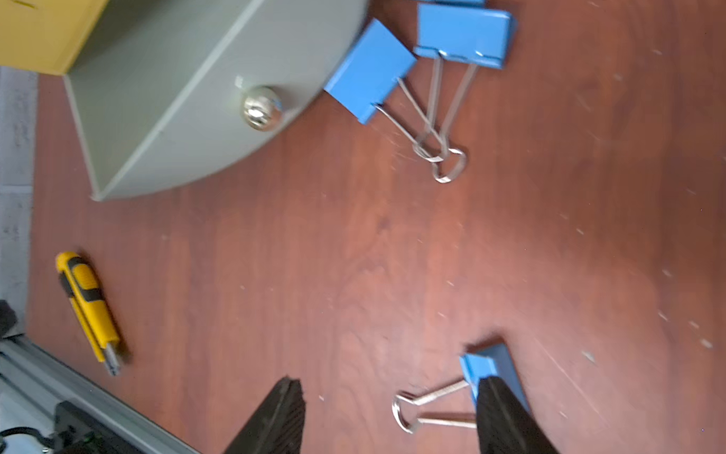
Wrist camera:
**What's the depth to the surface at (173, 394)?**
349 millimeters.

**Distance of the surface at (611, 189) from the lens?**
162 millimeters.

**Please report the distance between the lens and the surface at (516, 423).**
78 millimeters.

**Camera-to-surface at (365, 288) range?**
238 millimeters.

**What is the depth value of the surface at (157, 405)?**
361 millimeters.

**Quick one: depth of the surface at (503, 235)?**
190 millimeters.

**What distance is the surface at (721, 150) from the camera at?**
139 millimeters.

